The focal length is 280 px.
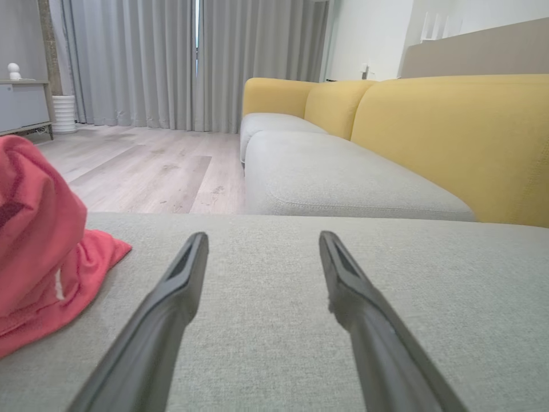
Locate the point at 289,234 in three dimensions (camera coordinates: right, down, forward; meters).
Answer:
(0.020, 0.040, 0.390)

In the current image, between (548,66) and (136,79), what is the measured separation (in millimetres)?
3630

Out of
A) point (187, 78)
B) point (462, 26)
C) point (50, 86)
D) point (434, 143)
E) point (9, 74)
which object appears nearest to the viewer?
point (434, 143)

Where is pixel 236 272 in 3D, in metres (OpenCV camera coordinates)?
(-0.040, 0.071, 0.294)

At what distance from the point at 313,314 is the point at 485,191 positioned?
0.745 m

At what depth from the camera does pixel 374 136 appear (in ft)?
4.609

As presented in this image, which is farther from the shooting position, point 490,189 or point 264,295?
point 490,189

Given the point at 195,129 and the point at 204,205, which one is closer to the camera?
the point at 204,205

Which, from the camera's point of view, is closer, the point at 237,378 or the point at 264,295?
the point at 237,378

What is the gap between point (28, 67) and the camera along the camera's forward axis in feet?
8.148

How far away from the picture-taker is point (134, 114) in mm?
3429

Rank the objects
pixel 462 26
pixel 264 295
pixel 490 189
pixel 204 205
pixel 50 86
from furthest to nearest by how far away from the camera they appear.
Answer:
pixel 50 86
pixel 462 26
pixel 204 205
pixel 490 189
pixel 264 295

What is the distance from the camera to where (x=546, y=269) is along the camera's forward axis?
367mm

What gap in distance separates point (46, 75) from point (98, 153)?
1291mm

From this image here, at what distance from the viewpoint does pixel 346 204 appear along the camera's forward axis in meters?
0.665

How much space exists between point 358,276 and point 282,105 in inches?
112.37

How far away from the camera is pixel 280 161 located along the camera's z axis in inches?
35.52

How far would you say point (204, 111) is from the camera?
3.527m

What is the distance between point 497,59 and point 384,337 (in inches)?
57.70

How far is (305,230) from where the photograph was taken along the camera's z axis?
0.411m

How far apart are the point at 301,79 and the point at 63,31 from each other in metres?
2.769

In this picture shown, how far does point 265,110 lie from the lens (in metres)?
2.777

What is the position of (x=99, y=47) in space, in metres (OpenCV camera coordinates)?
(-2.001, -1.814, 3.120)
